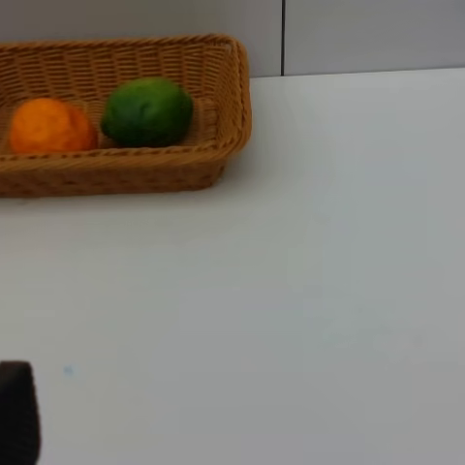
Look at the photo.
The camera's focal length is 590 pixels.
1. Can you estimate how wide the mandarin actually is? (in inches)
2.7 inches.
2. What is the direct line distance between the tan basket seen at (77, 177) and the mandarin seen at (50, 127)? (in inches)
1.9 inches.
